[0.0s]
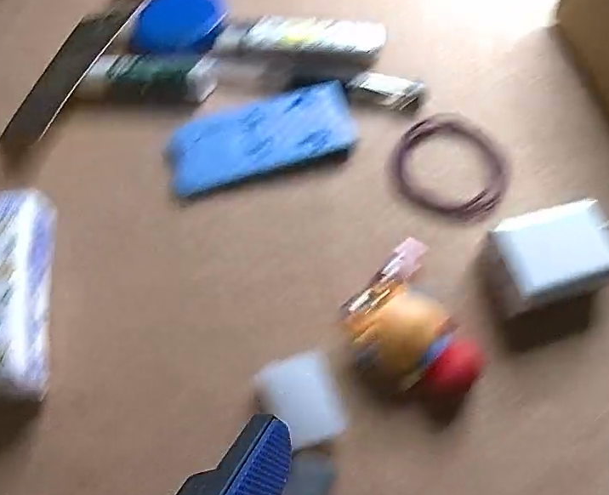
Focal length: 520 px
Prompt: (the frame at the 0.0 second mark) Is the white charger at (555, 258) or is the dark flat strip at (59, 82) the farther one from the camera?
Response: the dark flat strip

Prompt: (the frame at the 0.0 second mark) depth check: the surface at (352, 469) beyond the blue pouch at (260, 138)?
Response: no

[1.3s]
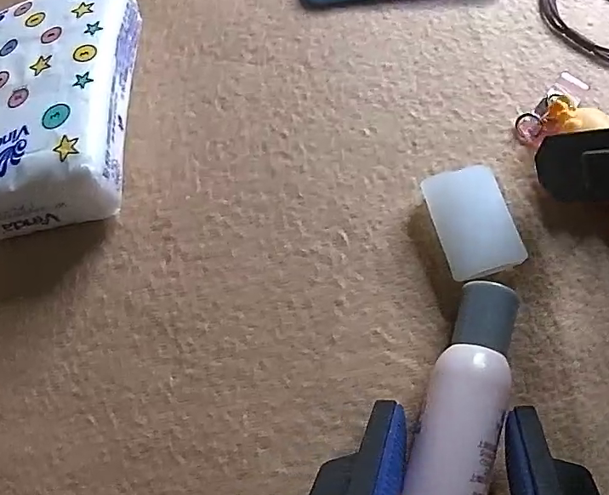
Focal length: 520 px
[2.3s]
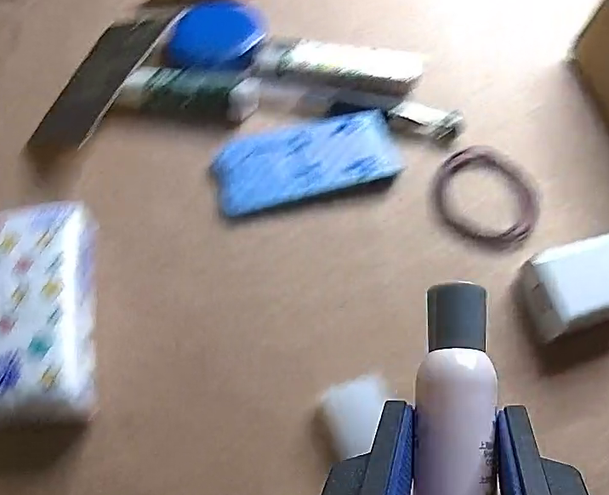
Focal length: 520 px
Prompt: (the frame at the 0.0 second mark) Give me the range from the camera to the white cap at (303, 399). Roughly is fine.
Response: 173 mm

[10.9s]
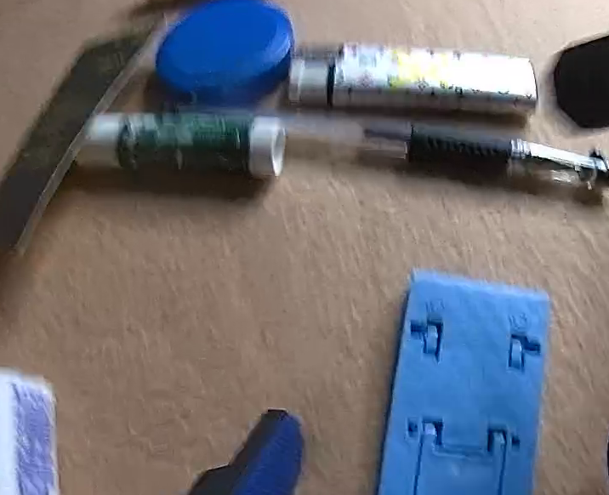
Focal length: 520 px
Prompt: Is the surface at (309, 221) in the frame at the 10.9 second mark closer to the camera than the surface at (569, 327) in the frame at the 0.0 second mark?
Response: yes

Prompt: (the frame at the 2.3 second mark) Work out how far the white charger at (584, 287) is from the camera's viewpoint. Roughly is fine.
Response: 193 mm

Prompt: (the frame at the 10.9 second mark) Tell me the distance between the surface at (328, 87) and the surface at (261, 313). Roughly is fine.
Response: 76 mm

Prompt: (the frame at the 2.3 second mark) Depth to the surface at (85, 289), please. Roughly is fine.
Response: 191 mm

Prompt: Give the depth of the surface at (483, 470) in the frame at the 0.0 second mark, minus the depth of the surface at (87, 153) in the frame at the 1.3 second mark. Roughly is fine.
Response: 44 mm

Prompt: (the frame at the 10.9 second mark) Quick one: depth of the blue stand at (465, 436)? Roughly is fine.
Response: 115 mm

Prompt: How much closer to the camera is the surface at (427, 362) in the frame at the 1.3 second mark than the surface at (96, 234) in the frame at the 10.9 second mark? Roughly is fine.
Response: 26 mm

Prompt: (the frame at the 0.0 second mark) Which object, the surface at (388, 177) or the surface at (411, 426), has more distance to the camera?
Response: the surface at (388, 177)

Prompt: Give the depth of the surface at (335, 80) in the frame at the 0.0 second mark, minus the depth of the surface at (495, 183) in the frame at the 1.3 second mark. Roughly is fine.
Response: 106 mm

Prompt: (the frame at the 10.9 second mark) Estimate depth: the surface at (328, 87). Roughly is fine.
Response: 165 mm

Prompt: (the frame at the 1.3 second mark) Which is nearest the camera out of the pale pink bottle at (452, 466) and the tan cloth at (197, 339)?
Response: the pale pink bottle

